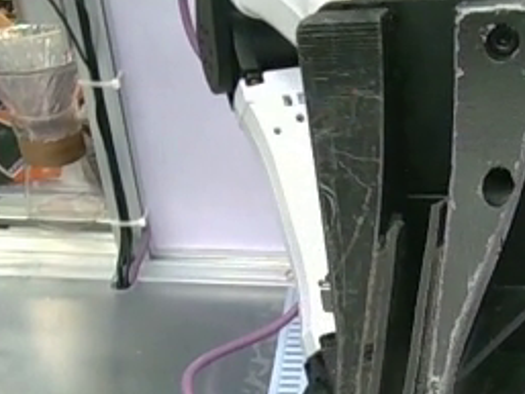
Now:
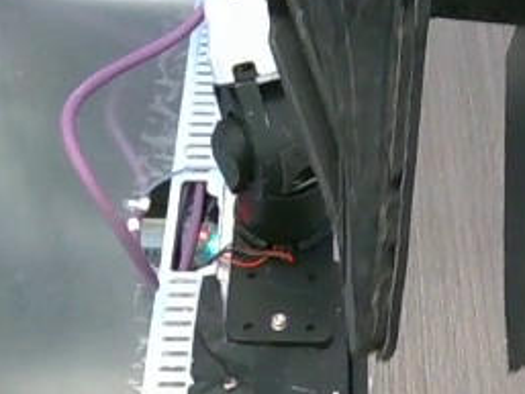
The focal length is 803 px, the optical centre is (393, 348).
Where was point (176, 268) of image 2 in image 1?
out of view
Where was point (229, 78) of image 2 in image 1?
[317, 347]
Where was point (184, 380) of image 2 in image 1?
out of view
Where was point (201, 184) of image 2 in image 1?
out of view
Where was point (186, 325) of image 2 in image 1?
out of view
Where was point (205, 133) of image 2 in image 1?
out of view
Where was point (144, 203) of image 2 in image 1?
out of view
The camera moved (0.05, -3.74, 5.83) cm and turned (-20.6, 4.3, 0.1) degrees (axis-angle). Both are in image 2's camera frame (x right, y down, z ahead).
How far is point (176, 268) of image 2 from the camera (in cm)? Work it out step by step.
In image 1: out of view, so can't triangulate
Depth by eye ≈ 54.4 cm
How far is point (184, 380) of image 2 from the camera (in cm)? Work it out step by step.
In image 1: out of view, so can't triangulate
Depth by eye ≈ 50.1 cm
